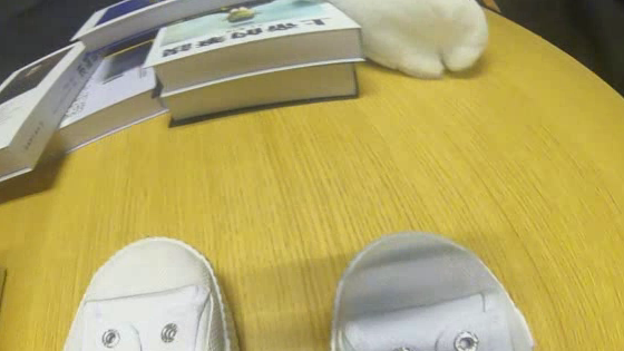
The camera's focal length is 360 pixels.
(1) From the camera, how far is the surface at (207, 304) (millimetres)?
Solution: The camera is 135mm from the surface at (207, 304).
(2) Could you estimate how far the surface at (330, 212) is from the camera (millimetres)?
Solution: Depth: 220mm.
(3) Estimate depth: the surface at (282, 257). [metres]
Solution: I'd estimate 0.199m.
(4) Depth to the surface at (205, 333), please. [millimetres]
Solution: The depth is 124mm.
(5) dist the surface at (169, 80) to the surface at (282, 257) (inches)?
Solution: roughly 7.2in
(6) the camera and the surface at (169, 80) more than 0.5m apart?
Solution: no
